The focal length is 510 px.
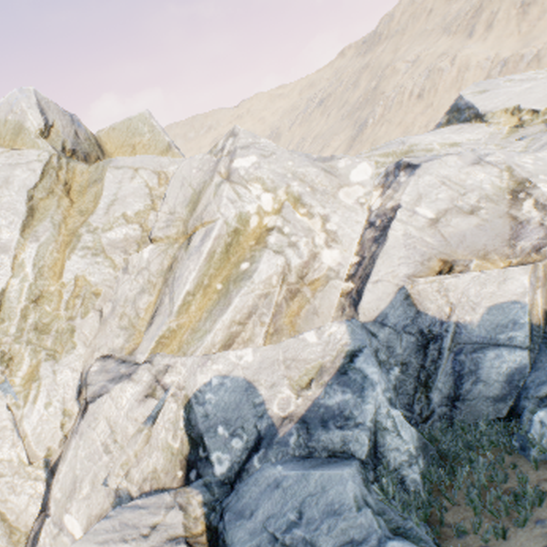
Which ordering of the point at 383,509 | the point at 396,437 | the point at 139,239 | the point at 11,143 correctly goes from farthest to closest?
1. the point at 11,143
2. the point at 139,239
3. the point at 396,437
4. the point at 383,509

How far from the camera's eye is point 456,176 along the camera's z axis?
14.1 meters

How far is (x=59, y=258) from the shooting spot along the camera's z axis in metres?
16.6

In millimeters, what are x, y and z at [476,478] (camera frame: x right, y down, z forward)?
(3024, 3136, 8675)

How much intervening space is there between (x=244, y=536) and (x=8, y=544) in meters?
8.77

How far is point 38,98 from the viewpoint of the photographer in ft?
63.3

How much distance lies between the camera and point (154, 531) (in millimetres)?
8722

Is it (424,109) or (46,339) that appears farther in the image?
(424,109)

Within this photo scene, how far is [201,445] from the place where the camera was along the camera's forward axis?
1058 cm

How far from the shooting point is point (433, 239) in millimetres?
13273

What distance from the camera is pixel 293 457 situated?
31.1ft

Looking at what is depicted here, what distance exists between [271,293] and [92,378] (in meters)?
5.48

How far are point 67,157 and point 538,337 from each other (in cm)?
1677

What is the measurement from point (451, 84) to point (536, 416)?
78279 millimetres

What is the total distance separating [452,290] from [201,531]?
731cm

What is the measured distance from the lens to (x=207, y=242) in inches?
522

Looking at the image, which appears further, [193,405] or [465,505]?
[193,405]

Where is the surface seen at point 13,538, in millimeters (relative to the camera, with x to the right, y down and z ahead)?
(-7116, 7224, 13113)

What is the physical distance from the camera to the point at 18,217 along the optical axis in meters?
16.3

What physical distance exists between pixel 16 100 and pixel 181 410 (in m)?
15.1

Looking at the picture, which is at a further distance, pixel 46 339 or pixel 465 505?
pixel 46 339

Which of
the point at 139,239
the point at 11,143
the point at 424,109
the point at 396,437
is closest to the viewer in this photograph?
the point at 396,437

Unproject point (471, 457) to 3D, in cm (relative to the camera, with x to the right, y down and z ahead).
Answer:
(313, 298, 915)
